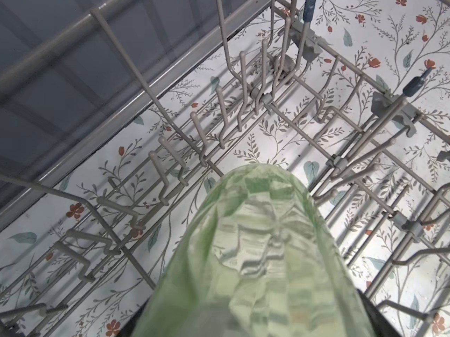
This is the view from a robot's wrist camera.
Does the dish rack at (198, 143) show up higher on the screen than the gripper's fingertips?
Yes.
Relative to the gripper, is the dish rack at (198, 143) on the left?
Yes.
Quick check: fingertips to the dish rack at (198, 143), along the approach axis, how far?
208 millimetres.
